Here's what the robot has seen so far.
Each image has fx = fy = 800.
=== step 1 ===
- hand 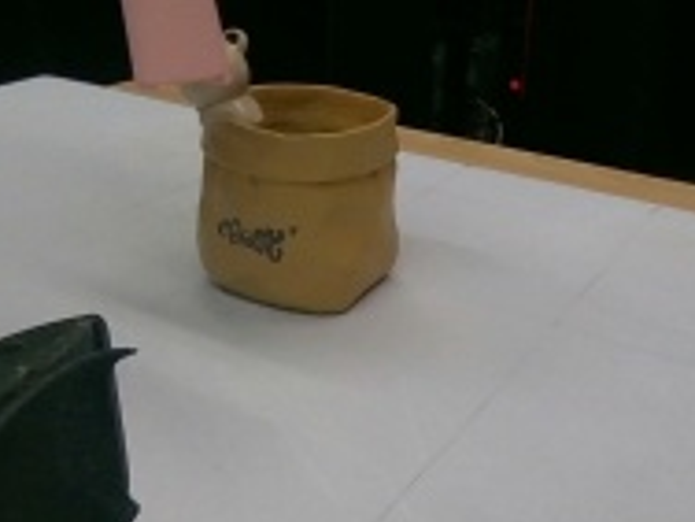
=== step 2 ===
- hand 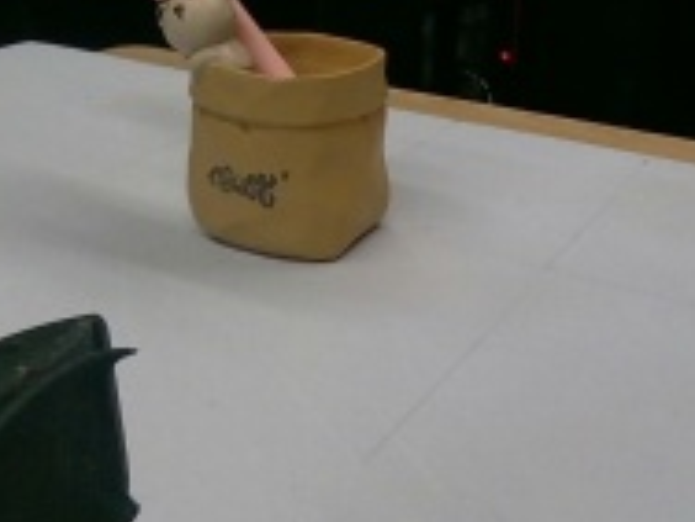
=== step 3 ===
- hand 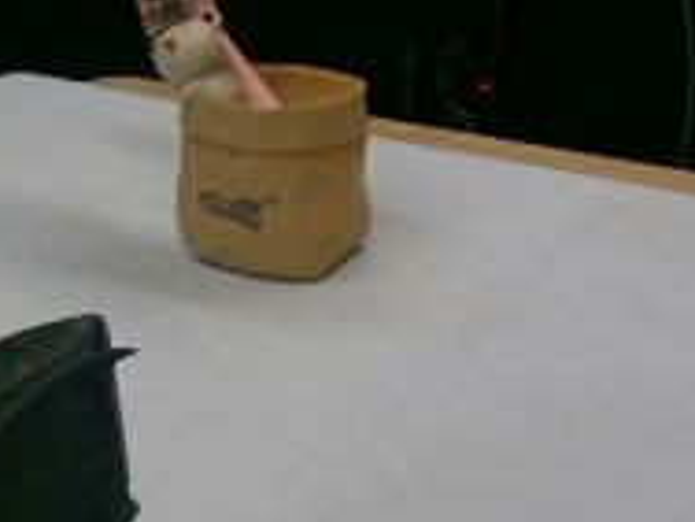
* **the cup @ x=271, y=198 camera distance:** 33.3 cm.
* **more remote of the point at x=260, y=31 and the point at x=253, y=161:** The point at x=260, y=31.
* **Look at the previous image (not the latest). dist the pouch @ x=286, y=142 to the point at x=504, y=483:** 15.8 cm.
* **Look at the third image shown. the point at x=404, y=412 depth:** 26.1 cm.
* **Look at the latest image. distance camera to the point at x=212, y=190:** 34.4 cm.
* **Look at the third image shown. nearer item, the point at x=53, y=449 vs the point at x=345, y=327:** The point at x=53, y=449.
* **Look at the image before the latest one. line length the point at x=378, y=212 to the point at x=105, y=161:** 17.8 cm.
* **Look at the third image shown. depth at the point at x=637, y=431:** 24.5 cm.
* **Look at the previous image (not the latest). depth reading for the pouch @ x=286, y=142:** 31.1 cm.
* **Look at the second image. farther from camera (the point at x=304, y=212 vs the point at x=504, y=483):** The point at x=304, y=212.
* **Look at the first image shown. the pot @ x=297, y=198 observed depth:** 30.9 cm.
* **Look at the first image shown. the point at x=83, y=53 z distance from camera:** 150.4 cm.
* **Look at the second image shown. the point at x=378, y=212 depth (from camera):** 34.7 cm.
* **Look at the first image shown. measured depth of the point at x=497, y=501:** 22.8 cm.
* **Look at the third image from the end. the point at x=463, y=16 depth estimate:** 198.7 cm.
